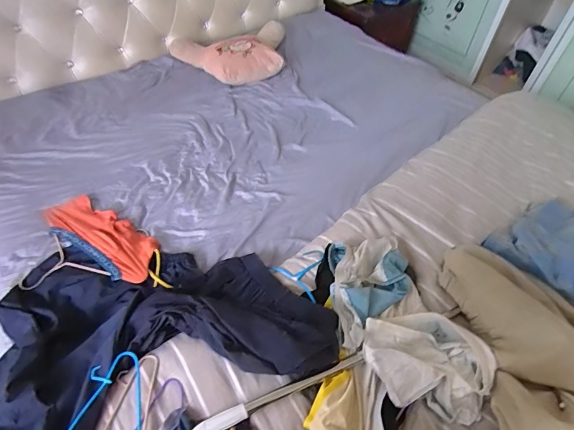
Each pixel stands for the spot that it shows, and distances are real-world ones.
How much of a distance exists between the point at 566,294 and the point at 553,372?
0.647ft

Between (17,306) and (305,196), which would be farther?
(305,196)

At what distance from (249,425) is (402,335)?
0.330m

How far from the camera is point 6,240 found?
0.924 meters

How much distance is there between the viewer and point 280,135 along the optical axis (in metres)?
1.268

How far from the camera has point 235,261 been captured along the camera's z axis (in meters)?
0.903

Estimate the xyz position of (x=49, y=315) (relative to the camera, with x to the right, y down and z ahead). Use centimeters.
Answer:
(-51.5, 21.9, 77.7)

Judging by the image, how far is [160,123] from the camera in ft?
4.213

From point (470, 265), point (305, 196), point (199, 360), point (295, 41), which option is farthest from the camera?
point (295, 41)

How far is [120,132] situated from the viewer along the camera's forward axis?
4.130ft

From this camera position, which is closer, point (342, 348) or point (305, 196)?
point (342, 348)

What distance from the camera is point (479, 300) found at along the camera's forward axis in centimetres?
74.6

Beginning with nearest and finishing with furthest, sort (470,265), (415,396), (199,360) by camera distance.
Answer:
1. (415,396)
2. (199,360)
3. (470,265)

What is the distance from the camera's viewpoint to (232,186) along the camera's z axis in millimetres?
1112

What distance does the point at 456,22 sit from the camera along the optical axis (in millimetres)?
1955

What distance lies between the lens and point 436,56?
210.5 centimetres

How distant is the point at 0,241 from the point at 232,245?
59.4cm

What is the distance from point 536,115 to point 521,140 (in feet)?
0.478

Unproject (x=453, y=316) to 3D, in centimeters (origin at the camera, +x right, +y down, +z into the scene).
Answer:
(35.1, 21.5, 77.2)

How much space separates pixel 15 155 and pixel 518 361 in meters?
1.435

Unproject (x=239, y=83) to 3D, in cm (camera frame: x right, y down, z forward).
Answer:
(-18.9, -51.5, 143.3)

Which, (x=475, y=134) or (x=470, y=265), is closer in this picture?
(x=470, y=265)

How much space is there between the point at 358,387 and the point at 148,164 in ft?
2.938
